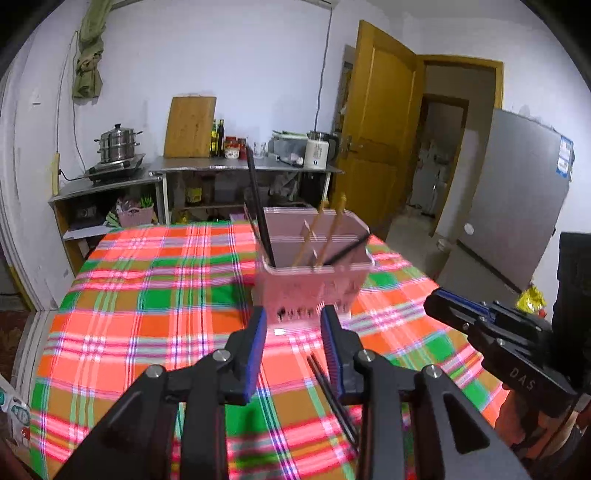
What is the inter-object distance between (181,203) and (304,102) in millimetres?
1191

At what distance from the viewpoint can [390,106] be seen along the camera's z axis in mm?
1385

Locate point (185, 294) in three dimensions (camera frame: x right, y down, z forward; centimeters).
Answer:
(-16.7, 6.3, 32.2)

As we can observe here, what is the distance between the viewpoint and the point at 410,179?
9.897 feet

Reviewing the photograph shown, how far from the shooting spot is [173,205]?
1.376 m

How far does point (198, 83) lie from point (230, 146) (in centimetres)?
54.2

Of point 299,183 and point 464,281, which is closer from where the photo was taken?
point 464,281

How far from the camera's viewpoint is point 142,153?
120.1 cm

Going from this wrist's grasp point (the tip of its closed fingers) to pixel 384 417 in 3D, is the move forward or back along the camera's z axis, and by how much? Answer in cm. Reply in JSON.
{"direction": "back", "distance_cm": 8.4}

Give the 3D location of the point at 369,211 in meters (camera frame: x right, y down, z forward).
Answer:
(0.669, -0.367, 1.868)

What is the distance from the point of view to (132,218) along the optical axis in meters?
0.999

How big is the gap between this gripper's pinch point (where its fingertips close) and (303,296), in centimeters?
15.2

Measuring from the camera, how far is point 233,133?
1.415m

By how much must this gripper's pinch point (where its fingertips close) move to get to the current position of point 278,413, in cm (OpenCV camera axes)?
(-1.5, 13.9, 7.2)

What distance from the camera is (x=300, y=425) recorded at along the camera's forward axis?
0.191m

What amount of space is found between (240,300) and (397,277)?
32.6 cm

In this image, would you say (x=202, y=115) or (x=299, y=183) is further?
(x=299, y=183)

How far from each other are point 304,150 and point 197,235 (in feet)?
3.946

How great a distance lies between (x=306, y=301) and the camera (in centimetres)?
28.8

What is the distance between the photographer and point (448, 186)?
7.794 feet

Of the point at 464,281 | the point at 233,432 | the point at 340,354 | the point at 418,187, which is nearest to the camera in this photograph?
the point at 340,354

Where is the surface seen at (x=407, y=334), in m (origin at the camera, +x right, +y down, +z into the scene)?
(0.186, 0.130, 0.318)

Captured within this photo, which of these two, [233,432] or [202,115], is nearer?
[233,432]

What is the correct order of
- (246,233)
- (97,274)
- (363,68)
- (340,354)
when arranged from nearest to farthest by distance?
(340,354), (97,274), (246,233), (363,68)

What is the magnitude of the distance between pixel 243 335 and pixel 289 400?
0.593ft

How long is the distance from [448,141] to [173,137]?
3595 millimetres

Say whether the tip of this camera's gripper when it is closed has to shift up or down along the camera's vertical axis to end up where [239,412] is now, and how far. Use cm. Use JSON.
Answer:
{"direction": "down", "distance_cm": 13.6}
